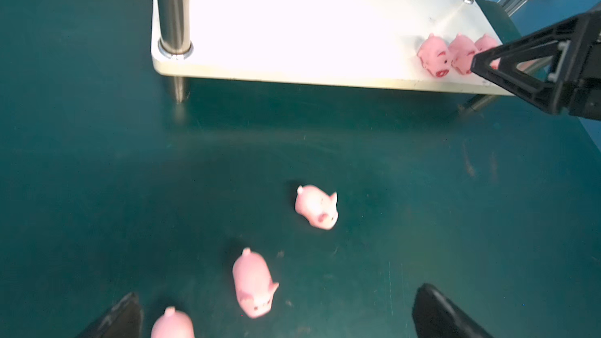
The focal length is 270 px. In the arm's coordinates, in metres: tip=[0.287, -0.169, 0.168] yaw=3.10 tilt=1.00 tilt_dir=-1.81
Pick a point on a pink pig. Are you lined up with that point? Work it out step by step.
Pink pig: pixel (255, 286)
Where the gripper would land, going straight down: (219, 305)
Error right in the picture ≈ 0.026 m
Error up in the picture ≈ 0.011 m
Picture right, in the arm's axes = (cos(yaw), sin(yaw)) = (cos(3.10), sin(3.10)) = (-0.999, 0.042)
Picture up, in the arm's axes = (-sin(yaw), cos(yaw)) = (-0.042, -0.999)
Move = error right × picture right + error up × picture up = 0.026 × (-0.999, 0.042) + 0.011 × (-0.042, -0.999) = (-0.026, -0.010) m
Goal = tip + move = (0.287, -0.169) + (-0.026, -0.010) = (0.261, -0.179) m
Length of the move = √((-0.026)² + (-0.010)²) = 0.028 m
Lined up (within 0.02 m)? 0.028 ≥ 0.02, so no
